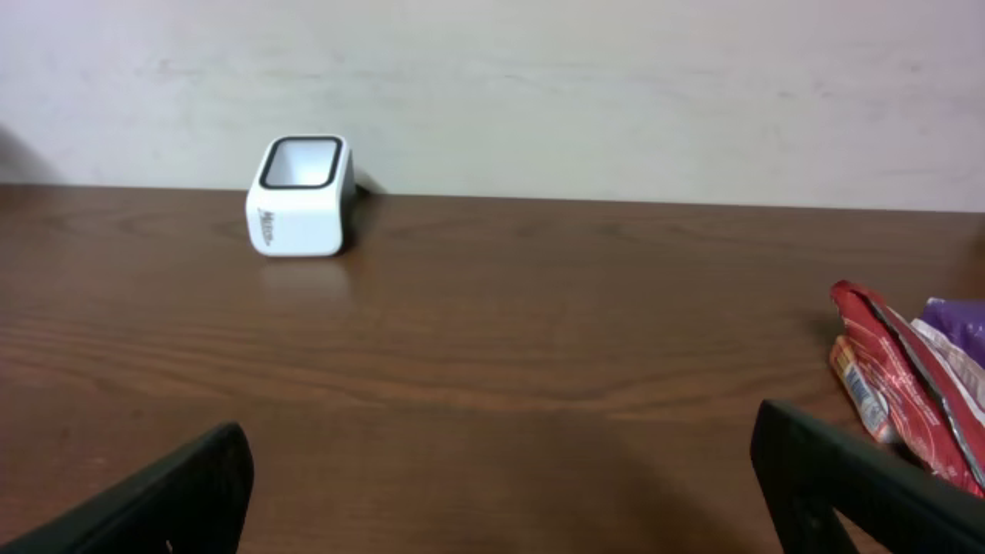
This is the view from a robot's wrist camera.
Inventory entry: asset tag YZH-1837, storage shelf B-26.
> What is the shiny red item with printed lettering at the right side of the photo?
It is a crinkled packet or wrapper, like those used for snacks.
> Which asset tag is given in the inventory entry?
The asset tag is YZH-1837.
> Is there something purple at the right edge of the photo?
Yes, part of a purple item is visible at the right edge.
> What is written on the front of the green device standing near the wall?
The device near the wall is white, not green, and the small dark lettering on its front is hard to read.
> What's the remaining forward stroke to the spot @ (300,196)? Give it in m. Format: JSON
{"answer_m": 0.371}
